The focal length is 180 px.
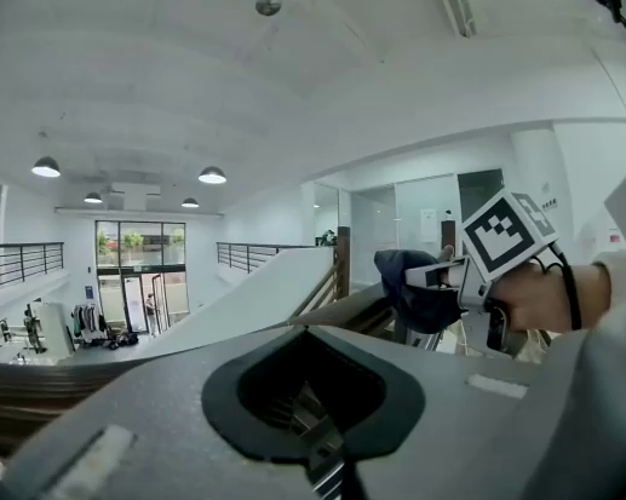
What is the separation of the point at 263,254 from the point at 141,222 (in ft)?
16.822

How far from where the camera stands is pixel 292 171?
308.6cm

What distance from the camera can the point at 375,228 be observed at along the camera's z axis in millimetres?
4149

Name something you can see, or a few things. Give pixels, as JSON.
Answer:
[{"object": "cloth", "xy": [411, 293]}]

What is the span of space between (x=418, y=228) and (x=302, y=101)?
325.9 centimetres

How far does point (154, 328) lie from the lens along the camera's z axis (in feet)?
17.657

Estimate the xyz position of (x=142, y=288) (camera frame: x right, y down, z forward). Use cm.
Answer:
(-621.7, 153.3, 513.4)

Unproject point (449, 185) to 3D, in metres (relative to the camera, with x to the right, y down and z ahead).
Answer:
(2.598, -1.170, 2.913)

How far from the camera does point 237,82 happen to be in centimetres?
204.9

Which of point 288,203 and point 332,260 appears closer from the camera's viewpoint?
point 332,260

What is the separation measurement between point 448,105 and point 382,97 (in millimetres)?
841

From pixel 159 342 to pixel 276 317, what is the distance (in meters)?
1.145

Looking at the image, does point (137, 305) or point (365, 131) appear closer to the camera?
point (365, 131)

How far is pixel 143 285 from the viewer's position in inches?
203.25

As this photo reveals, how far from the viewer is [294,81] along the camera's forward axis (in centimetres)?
219.1

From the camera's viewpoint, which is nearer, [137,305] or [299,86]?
[299,86]

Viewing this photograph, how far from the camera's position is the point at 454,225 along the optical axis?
1.580 meters

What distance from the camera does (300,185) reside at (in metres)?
3.365
